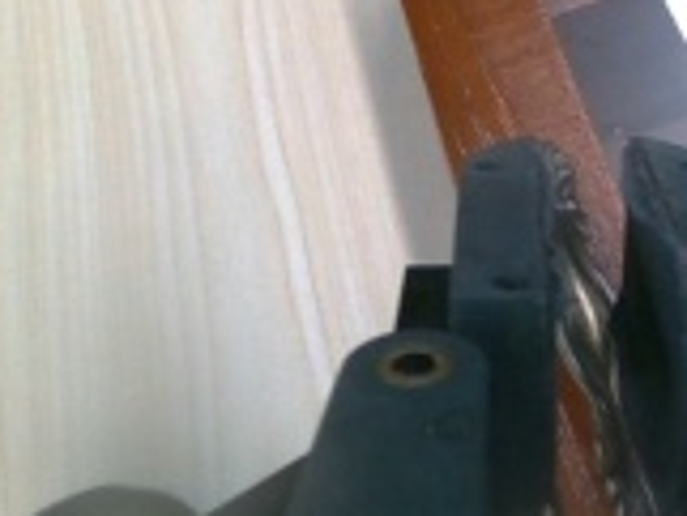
what depth is the spot at (437, 334) at
0.076 meters
Depth of the spot at (659, 330) from the viewer?
0.082 meters
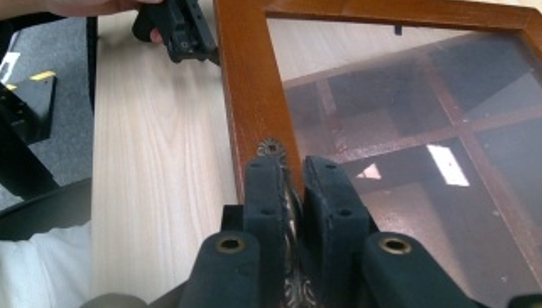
what depth is the spot at (54, 33) at
1.606 meters
Depth of the spot at (56, 225) from the viewer?
0.455 meters
